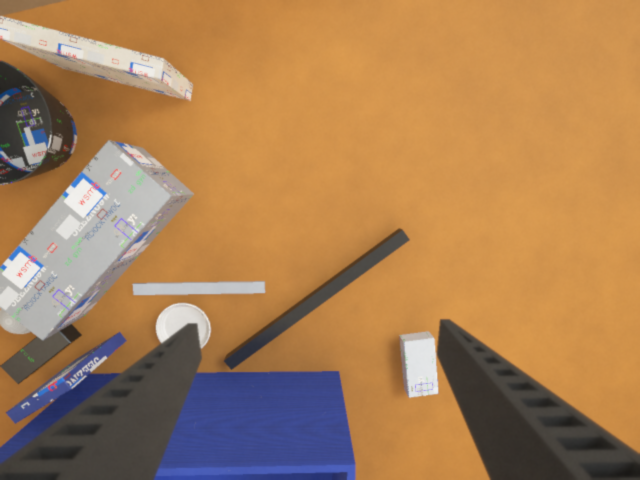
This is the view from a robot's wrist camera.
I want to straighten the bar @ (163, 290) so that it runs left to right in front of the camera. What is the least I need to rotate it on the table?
0°.
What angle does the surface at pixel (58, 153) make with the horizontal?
76°.
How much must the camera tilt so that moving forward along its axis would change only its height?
9°.
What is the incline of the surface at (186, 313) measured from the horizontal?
0°.
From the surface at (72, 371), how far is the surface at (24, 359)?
11.5 centimetres.
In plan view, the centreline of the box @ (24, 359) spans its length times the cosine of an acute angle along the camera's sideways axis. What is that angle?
38°.
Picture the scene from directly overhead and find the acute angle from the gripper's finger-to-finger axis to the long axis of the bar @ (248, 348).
36°.
